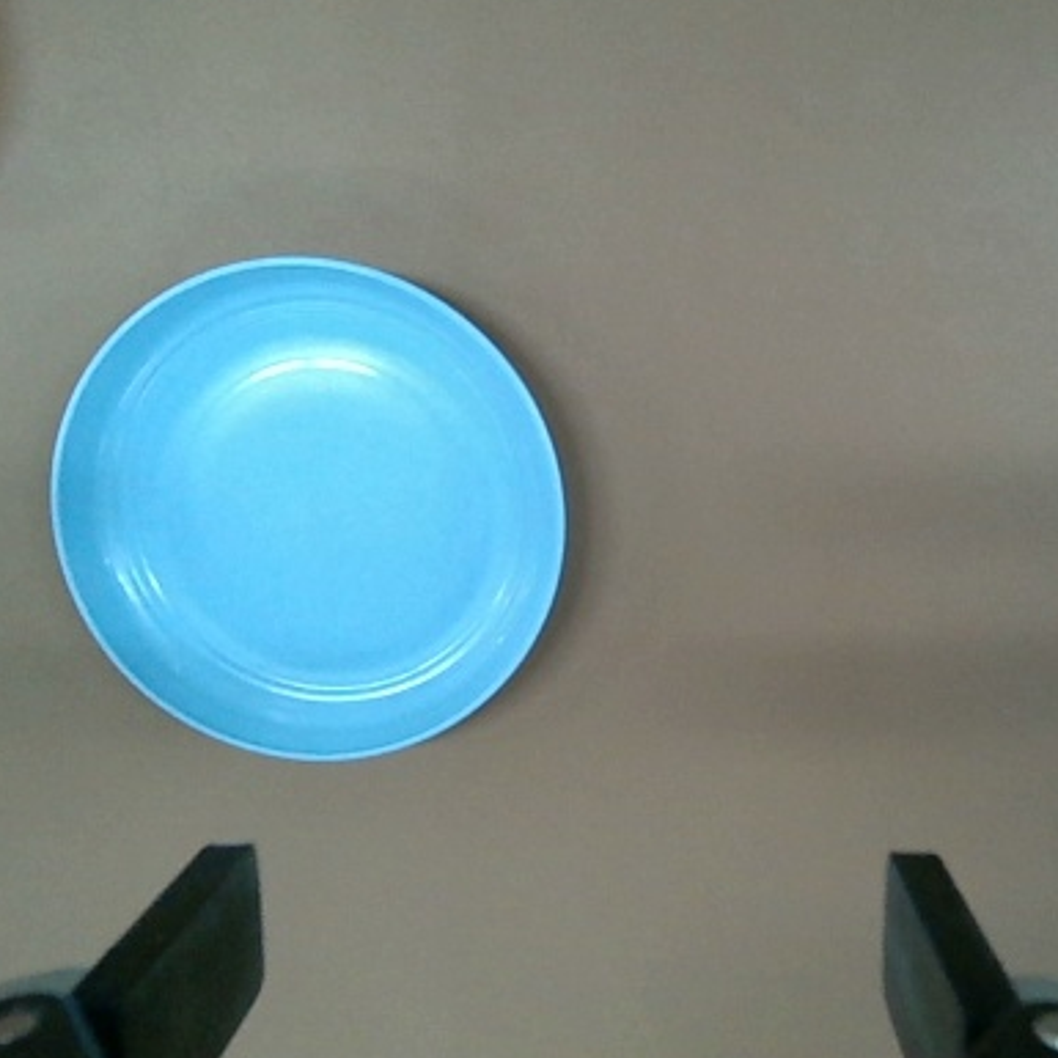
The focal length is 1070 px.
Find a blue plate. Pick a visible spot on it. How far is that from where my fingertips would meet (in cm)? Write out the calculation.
Where the fingertips would meet: pixel (582, 878), depth ~ 16.4 cm
Blue plate: pixel (311, 501), depth ~ 42.9 cm
Ahead = object depth - fingertip depth = 42.9 - 16.4 = 26.5 cm
Right of the fingertips ~ -12.7 cm
Down from the fingertips ~ -5.5 cm
Distance = sqrt(ahead**2 + right**2 + down**2) = sqrt(26.5**2 + (-12.7)**2 + (-5.5)**2) = 29.9 cm
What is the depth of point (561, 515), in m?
0.41
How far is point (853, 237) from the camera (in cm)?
41.5
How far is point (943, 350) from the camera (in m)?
0.42
